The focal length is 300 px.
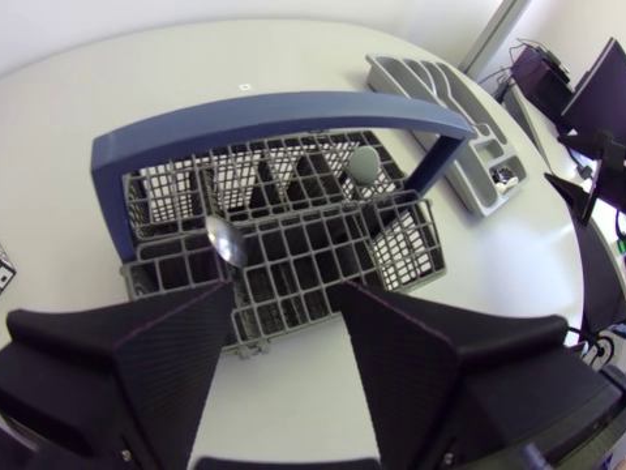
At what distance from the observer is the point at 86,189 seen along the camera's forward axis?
267 millimetres

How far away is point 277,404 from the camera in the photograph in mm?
244

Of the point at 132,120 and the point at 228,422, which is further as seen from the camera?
the point at 132,120

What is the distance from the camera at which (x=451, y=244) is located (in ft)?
1.30

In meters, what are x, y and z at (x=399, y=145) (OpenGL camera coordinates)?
(0.145, 0.144, -0.458)

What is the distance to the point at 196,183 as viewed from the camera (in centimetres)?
18.8

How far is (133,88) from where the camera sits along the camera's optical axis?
35.1 centimetres

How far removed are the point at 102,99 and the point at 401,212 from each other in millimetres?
433

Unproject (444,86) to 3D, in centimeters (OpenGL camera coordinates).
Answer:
(30.7, 32.9, -56.7)

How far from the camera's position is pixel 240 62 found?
442 mm

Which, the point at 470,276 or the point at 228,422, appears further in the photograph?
the point at 470,276

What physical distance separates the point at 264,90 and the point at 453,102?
0.43 metres

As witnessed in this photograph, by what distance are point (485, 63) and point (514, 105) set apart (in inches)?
18.04

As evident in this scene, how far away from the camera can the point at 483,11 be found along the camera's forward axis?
31.89 inches

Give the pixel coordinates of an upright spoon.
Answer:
(224,240)

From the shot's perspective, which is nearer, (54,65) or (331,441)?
(331,441)

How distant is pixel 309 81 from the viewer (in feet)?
1.53

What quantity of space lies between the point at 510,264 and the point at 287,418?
1.382ft
